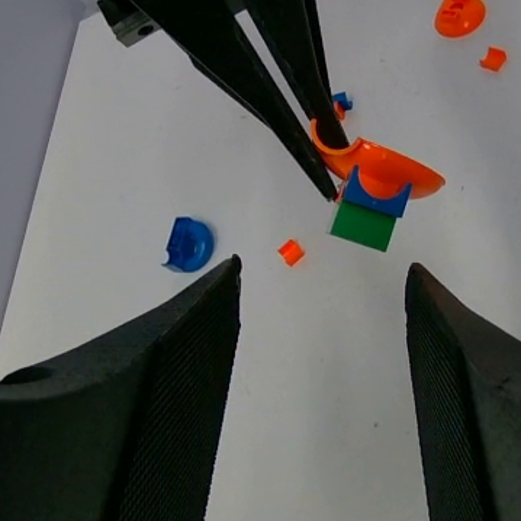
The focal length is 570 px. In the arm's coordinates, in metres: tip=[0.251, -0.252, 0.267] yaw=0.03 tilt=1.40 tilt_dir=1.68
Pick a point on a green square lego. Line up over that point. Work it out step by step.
Green square lego: pixel (363, 225)
Where the gripper would land: (517, 415)
Gap right in the picture: about 0.004 m
Gap up in the picture: about 0.022 m
Picture right, in the arm's axes = (cos(yaw), sin(yaw)) = (cos(0.03), sin(0.03)) = (1.000, 0.030)
Picture up, in the arm's axes = (-sin(yaw), cos(yaw)) = (-0.030, 1.000)
Move = gap right * picture right + gap up * picture up = 0.004 * (1.000, 0.030) + 0.022 * (-0.030, 1.000) = (0.003, 0.022) m
Goal = tip + move = (0.251, -0.252) + (0.003, 0.022) = (0.254, -0.230) m
Length of the move = sqrt(0.003^2 + 0.022^2) = 0.022 m
Already lined up (within 0.02 m)? 0.022 >= 0.02, so no
